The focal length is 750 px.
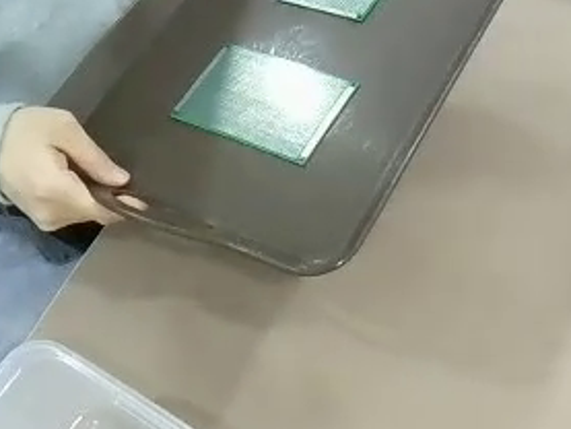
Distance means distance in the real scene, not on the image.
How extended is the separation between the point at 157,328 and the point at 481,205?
0.985 feet

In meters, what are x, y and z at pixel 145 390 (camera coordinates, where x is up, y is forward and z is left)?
(-0.143, 0.599, 0.118)

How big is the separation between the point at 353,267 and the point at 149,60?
24.3 cm

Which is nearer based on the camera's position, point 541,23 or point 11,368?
point 11,368

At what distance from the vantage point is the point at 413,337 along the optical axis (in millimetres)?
584

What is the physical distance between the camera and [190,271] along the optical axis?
651 mm

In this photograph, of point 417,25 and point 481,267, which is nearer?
point 417,25

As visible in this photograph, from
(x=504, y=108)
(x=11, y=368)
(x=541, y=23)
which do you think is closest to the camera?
(x=11, y=368)

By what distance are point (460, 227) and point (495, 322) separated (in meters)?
0.09

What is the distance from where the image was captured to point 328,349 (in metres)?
0.59

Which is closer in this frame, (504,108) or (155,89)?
(155,89)

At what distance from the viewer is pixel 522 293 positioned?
587mm

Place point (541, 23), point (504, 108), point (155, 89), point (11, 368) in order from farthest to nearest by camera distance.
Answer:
point (541, 23) > point (504, 108) > point (155, 89) > point (11, 368)

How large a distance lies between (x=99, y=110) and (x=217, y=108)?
0.347 ft

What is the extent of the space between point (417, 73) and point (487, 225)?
170mm

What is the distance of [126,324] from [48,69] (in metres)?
0.25

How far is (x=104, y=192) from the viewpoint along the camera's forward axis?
51.6 centimetres

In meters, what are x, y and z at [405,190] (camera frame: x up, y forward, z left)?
(0.022, 0.657, -0.106)

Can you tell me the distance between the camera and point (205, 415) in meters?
0.58

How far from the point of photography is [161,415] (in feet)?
1.58

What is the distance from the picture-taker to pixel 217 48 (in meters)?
0.59

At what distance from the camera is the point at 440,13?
1.821 ft

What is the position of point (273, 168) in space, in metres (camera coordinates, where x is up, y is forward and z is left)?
(0.032, 0.506, 0.009)
